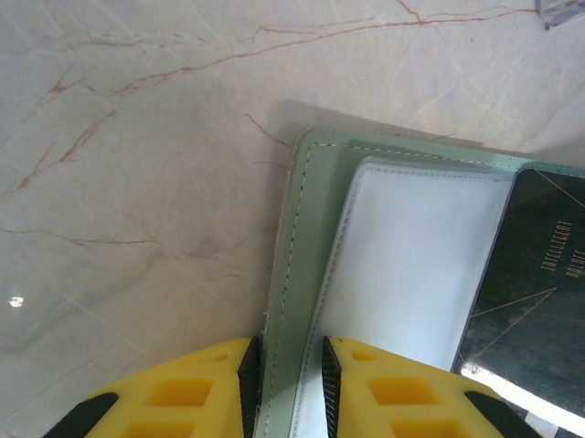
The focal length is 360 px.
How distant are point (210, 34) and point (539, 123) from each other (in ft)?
0.307

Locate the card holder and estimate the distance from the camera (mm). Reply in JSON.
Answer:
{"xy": [306, 237], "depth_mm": 83}

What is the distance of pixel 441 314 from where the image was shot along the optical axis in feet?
0.353

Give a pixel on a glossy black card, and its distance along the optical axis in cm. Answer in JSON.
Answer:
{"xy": [530, 283], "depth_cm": 10.3}

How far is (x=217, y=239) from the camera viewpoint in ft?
0.265

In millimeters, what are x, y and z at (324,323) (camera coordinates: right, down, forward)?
(9, 26, 92)

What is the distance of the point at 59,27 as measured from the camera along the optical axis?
0.061m

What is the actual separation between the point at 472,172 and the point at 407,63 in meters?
0.034

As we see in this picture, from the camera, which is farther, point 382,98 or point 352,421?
point 382,98

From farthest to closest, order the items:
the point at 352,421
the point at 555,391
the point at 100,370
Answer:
1. the point at 555,391
2. the point at 100,370
3. the point at 352,421

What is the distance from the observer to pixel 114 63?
0.065 m

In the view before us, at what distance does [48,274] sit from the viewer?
71 mm

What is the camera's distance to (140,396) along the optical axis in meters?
0.062

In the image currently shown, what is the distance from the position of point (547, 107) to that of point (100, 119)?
115 millimetres

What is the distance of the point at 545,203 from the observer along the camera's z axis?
3.90 inches

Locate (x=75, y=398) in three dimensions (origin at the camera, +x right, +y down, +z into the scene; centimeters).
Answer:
(-4.8, 4.1, 8.1)

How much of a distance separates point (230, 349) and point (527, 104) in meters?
0.102

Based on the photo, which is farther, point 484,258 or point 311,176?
point 484,258

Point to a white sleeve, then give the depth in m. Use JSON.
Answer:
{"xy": [402, 274], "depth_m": 0.096}

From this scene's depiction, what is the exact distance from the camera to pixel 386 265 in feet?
0.306
